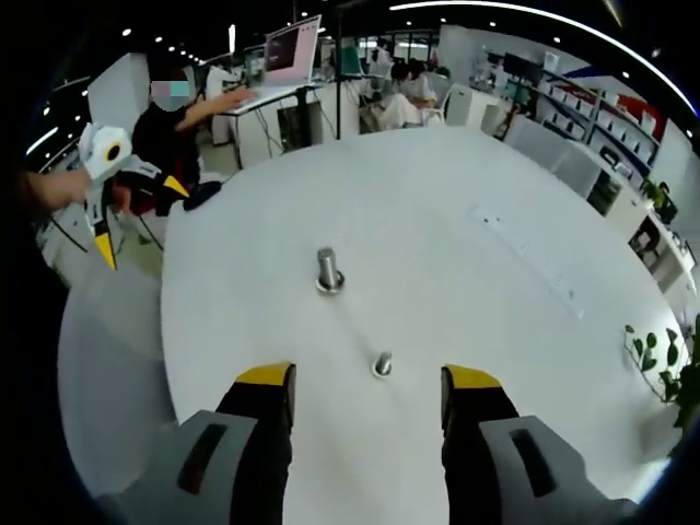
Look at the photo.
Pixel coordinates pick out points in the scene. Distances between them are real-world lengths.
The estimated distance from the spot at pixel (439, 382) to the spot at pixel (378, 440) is 0.090 metres.
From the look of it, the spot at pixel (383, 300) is 0.288 metres from the camera.
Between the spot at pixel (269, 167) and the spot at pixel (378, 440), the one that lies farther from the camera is the spot at pixel (269, 167).
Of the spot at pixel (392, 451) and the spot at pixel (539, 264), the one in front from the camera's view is the spot at pixel (392, 451).
